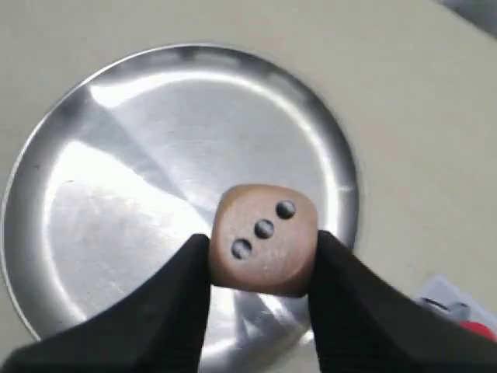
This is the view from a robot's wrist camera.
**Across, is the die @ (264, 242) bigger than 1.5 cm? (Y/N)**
Y

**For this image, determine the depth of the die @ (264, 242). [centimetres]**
10.4

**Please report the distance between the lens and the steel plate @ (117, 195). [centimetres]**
28.7

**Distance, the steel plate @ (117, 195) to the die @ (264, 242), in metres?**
0.209

